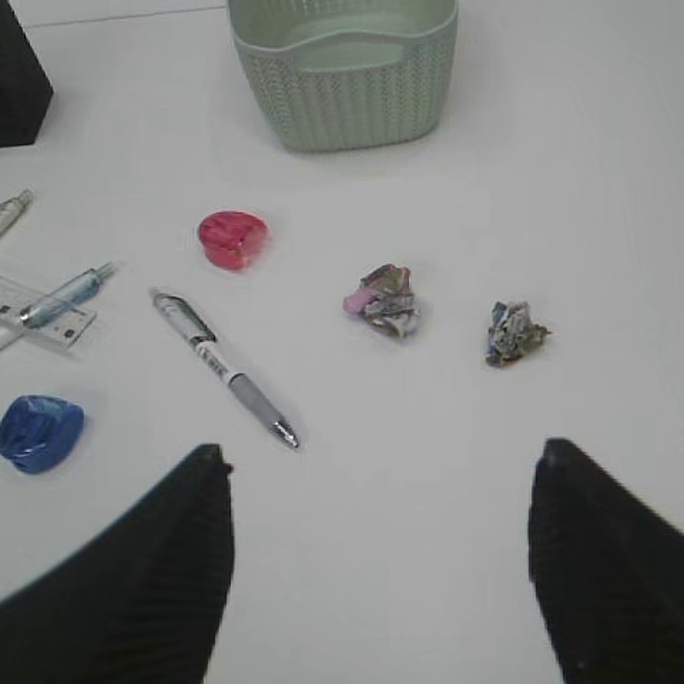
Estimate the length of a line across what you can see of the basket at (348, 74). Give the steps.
Physical size ≈ 13.4 cm
Edges: (247, 75), (449, 75)
Size in pixels = 449 - 247 = 202 px
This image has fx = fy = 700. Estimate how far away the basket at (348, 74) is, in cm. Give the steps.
Depth = focal length · physical size / size in pixels = 700 · 13.4 / 202 = 46.4 cm
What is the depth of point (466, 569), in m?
0.33
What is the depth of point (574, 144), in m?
0.50
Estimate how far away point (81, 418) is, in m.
0.38
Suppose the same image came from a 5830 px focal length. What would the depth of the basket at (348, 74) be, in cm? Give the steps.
Depth = focal length · physical size / size in pixels = 5830 · 13.4 / 202 = 386.7 cm
